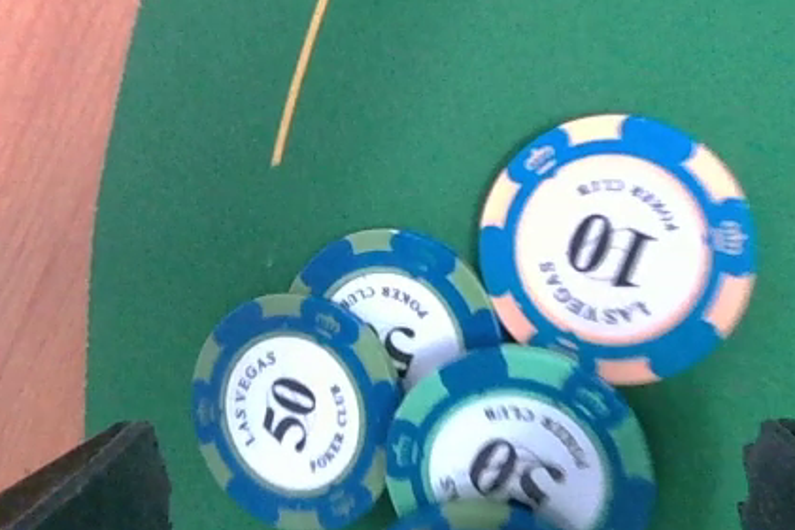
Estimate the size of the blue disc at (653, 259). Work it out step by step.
True span ≈ 4.0 cm
Edges: (491, 188), (747, 301)
Span in the image = √((747 − 491)² + (301 − 188)²) = 280 px
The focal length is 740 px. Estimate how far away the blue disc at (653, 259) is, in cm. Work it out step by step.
Distance = focal length × true span ÷ span in the image = 740 × 4.0 ÷ 280 = 10.6 cm
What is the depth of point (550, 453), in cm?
10.8
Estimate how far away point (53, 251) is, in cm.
15.2
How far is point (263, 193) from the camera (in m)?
0.133
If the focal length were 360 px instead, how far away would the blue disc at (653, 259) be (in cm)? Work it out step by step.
Distance = focal length × true span ÷ span in the image = 360 × 4.0 ÷ 280 = 5.1 cm
